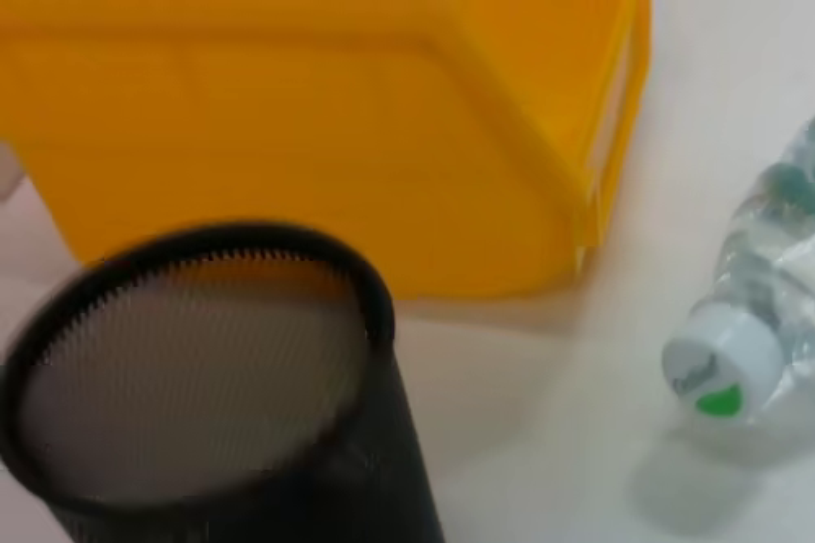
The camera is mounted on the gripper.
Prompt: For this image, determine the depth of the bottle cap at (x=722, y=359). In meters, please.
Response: 0.271 meters

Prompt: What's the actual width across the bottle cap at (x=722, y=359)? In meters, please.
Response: 0.031 meters

